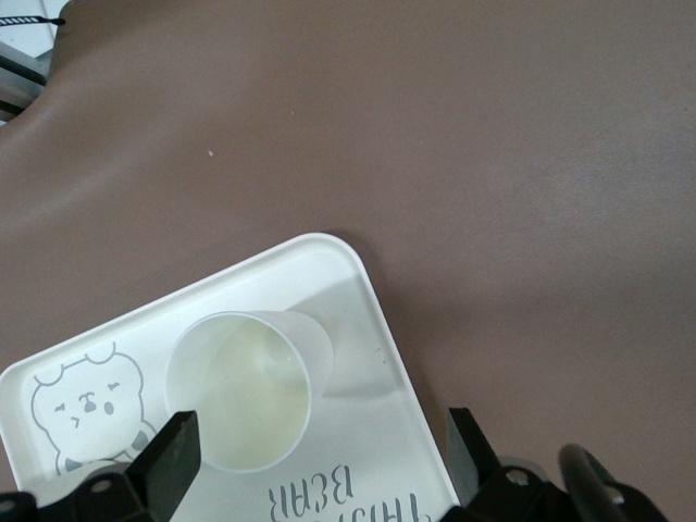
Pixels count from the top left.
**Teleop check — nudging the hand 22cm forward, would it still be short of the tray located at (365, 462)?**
No

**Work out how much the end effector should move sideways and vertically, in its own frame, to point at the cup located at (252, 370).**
Left by 0.055m and down by 0.028m

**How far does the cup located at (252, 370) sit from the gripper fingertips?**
0.135m

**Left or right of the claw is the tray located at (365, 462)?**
Right

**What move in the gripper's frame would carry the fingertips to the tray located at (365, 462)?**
Right by 0.022m, down by 0.081m and forward by 0.097m

